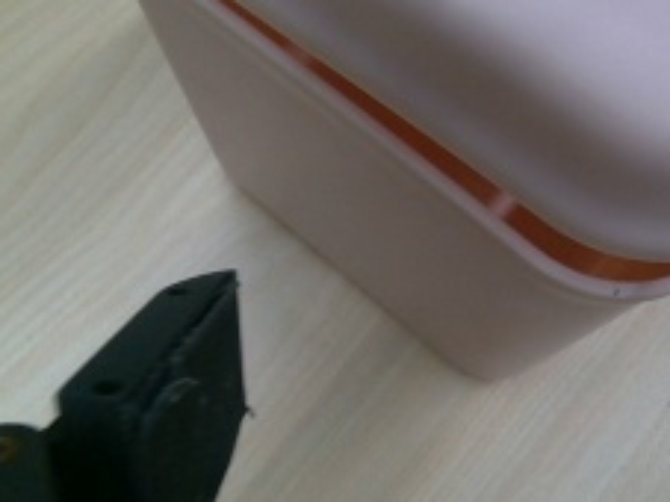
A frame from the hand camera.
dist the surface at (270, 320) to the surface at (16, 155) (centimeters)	12.2
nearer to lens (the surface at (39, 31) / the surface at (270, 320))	surface at (270, 320)
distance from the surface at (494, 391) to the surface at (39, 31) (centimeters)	23.8
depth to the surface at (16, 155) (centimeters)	26.7
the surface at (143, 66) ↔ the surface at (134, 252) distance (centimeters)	8.2
